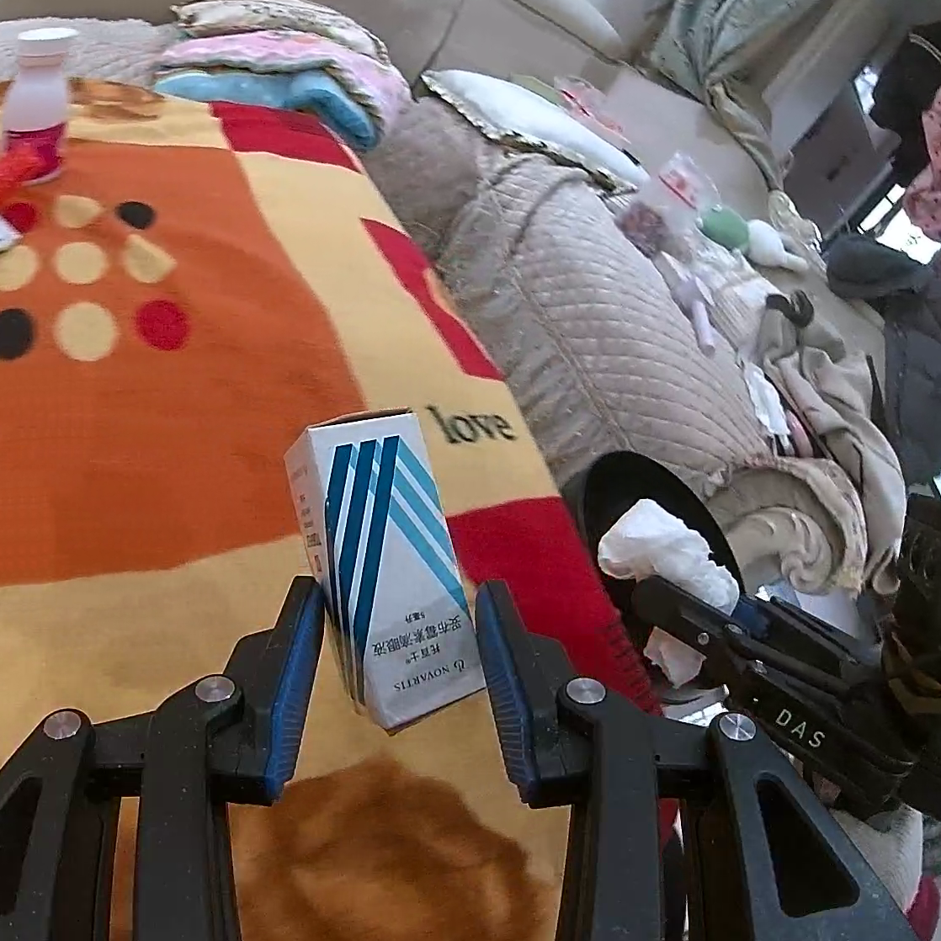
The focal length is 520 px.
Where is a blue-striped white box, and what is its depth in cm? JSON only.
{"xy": [361, 480], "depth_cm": 11.2}
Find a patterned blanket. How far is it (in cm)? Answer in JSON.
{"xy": [10, 510], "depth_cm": 15.3}
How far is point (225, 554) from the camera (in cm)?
18.4
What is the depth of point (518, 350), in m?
1.027
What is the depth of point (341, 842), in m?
0.141
